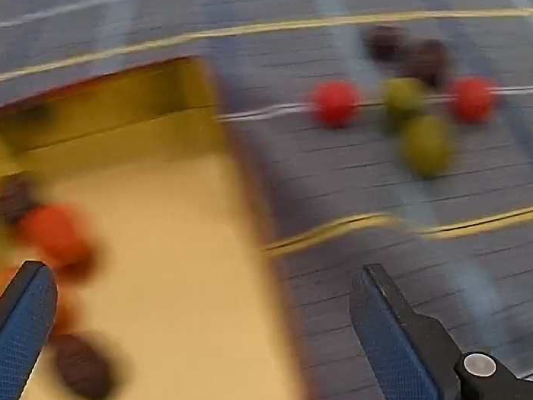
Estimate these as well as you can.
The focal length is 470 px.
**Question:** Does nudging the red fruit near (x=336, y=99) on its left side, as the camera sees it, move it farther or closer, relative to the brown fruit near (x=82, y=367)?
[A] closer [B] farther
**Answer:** [B] farther

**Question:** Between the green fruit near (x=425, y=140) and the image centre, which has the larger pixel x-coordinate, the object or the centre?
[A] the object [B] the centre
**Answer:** [A] the object

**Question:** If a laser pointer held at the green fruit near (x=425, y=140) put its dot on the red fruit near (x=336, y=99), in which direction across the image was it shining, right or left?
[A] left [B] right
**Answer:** [A] left

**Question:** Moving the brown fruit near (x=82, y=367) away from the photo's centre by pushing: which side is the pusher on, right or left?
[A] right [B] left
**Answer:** [A] right

